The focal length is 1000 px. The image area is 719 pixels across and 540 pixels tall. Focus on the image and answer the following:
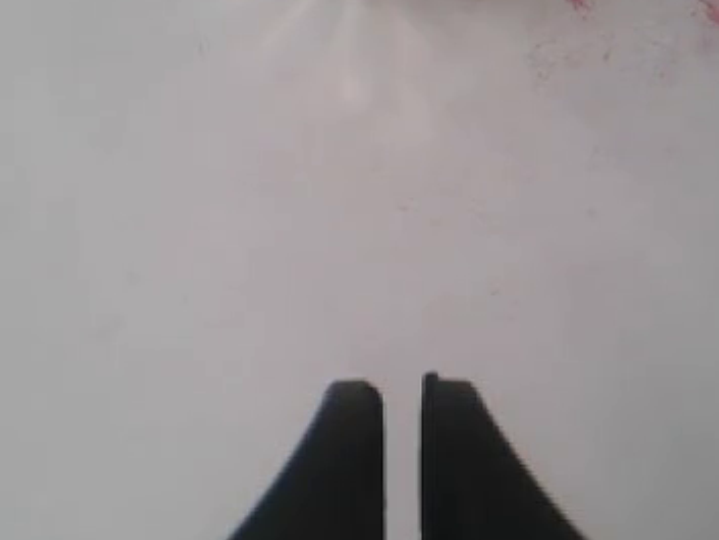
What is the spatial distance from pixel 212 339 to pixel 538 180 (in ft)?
0.410

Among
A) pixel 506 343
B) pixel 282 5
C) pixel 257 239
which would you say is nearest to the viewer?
pixel 506 343

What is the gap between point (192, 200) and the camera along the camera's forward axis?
386 mm

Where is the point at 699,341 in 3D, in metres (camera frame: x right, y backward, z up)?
(0.100, -0.297, -0.021)

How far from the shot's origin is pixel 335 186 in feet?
1.215

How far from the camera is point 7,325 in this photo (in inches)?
14.83

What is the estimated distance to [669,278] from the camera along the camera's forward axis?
31.1 cm

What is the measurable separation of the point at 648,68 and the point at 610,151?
0.039 meters

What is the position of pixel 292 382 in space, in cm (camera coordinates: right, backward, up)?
(-2.2, -32.9, -3.6)

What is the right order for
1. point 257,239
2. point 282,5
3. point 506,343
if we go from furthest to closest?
point 282,5 > point 257,239 > point 506,343

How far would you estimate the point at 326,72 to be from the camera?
40.3cm

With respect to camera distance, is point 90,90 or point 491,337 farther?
point 90,90

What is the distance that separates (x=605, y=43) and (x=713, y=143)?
0.202ft

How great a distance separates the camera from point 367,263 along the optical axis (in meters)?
0.347

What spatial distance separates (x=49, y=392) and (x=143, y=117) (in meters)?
0.125

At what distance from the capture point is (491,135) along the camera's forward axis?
1.189 feet

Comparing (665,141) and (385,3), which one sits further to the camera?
(385,3)

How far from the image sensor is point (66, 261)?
1.267 feet

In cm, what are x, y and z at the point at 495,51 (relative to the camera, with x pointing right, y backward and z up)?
(5.3, -38.2, 8.5)

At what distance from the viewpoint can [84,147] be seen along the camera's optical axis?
419 mm

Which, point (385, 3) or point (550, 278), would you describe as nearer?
point (550, 278)

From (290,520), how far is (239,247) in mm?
286

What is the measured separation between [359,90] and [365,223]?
0.213 feet
